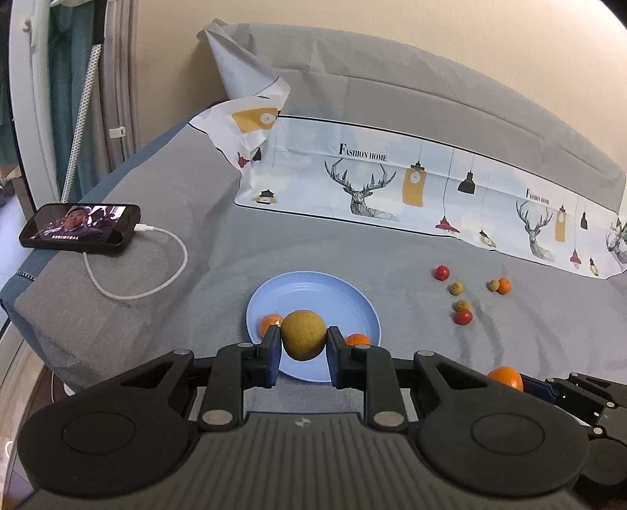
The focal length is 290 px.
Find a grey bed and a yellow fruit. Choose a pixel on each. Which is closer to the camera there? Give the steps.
Grey bed: pixel (195, 219), depth ≈ 40.6 cm
Yellow fruit: pixel (303, 340), depth ≈ 13.4 cm
Depths: 13.4 < 40.6
Closer: yellow fruit
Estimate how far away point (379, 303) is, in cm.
49.3
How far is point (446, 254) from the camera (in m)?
0.626
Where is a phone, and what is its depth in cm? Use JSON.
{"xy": [80, 229], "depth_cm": 25.2}
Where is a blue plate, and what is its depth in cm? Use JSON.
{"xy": [314, 293], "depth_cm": 47.3}
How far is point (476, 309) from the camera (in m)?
0.506
